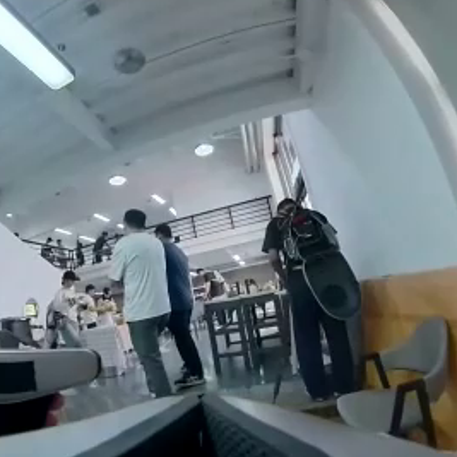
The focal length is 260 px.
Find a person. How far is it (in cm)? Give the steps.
Position in the image: (142, 286)
Opposite edges: (123, 305), (169, 300)
Size in pixels = √((169 − 123)² + (305 − 300)²) = 46 px
Actual size ≈ 34.9 cm
Depth = focal length × actual size / size in pixels = 260 × 34.9 / 46 = 197.3 cm
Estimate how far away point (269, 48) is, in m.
1.661
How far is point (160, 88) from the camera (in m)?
1.939
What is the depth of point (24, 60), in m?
1.070
